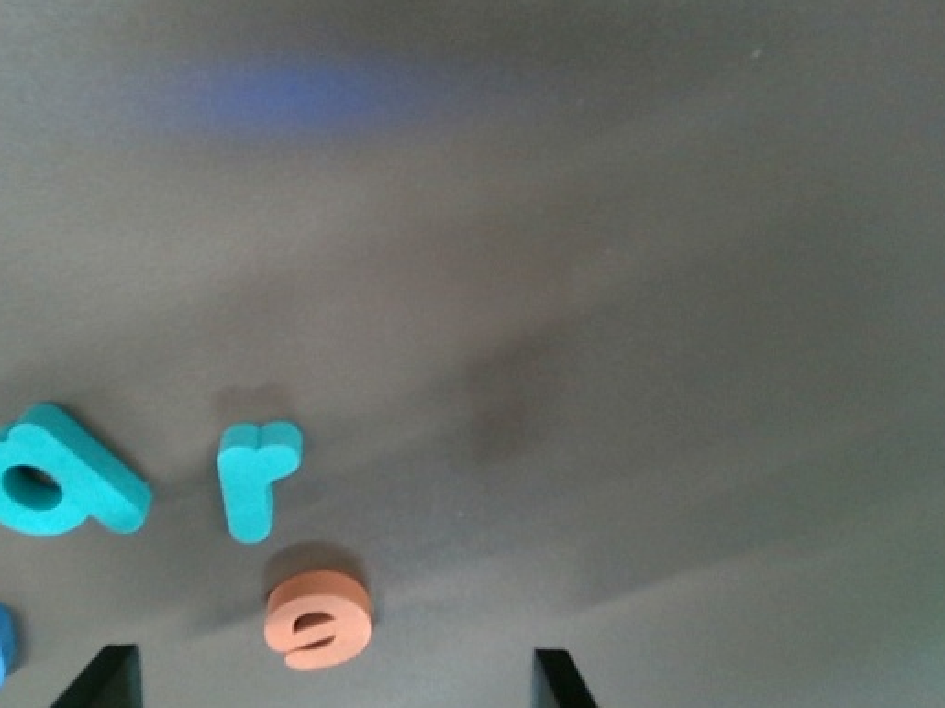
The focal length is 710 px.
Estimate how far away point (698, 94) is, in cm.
11.7
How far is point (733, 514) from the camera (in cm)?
16.9
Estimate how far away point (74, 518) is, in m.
0.14
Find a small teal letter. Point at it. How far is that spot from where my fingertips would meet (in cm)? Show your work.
Where the fingertips would meet: at (342, 668), depth ~ 16.4 cm
Small teal letter: at (41, 475), depth ~ 14.5 cm
Forward = object depth - fingertip depth = 14.5 - 16.4 = -1.9 cm
Right of the fingertips ~ -6.1 cm
Down from the fingertips ~ -4.6 cm
Straight-line distance = sqrt(forward**2 + right**2 + down**2) = sqrt((-1.9)**2 + (-6.1)**2 + (-4.6)**2) = 7.9 cm
